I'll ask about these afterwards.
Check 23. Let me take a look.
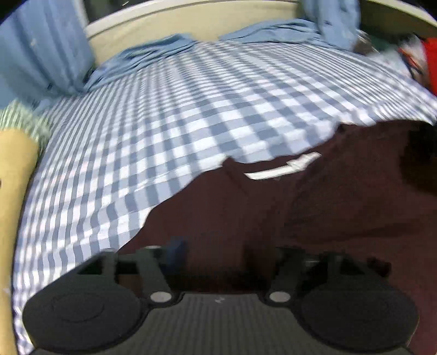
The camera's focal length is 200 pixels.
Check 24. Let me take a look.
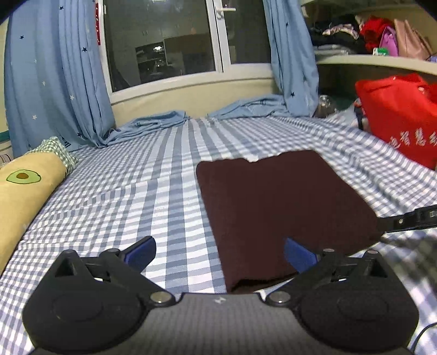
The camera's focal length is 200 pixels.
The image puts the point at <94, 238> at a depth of 34 centimetres.
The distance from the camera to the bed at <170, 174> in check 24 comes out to 53 centimetres.
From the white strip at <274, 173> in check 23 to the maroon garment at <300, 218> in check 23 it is 7 centimetres.
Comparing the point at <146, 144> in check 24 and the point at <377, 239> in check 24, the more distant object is the point at <146, 144> in check 24.
